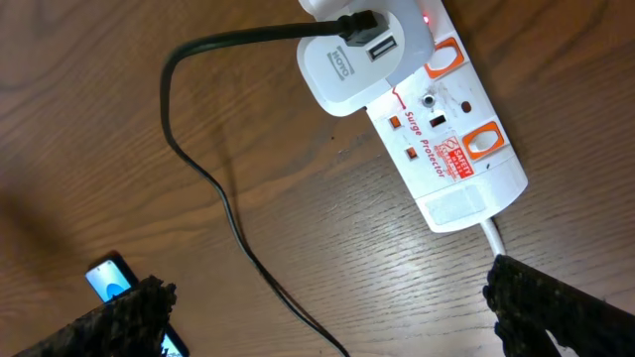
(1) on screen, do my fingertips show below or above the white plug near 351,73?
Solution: Below.
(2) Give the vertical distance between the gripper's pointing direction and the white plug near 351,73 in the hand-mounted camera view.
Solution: Up by 0.050 metres.
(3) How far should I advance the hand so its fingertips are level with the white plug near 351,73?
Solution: Approx. 0.104 metres.
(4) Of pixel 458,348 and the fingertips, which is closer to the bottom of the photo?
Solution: Pixel 458,348.
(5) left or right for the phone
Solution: Left.
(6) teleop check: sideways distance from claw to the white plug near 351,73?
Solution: Right by 0.019 metres.
